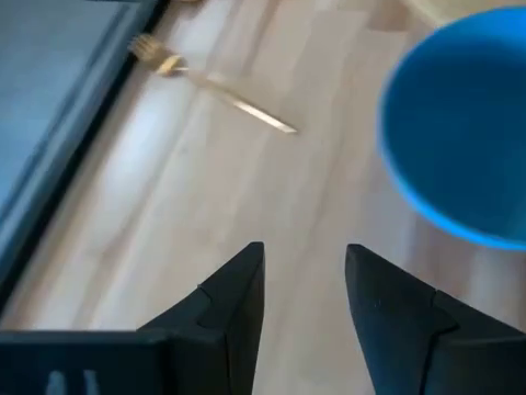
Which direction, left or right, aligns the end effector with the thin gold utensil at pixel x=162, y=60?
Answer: Left.
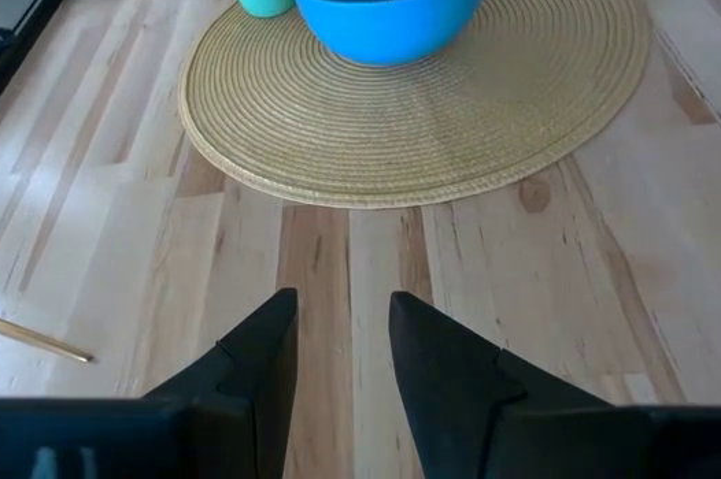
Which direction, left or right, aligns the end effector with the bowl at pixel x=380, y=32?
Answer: Right.
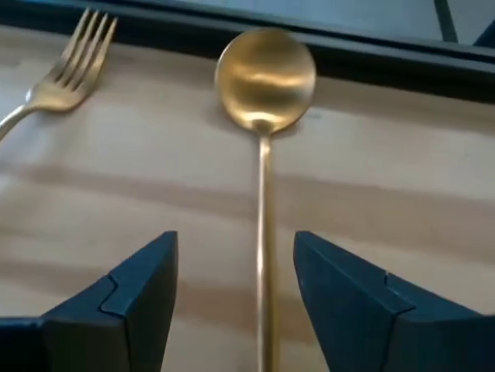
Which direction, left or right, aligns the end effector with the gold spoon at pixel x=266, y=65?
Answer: Right.
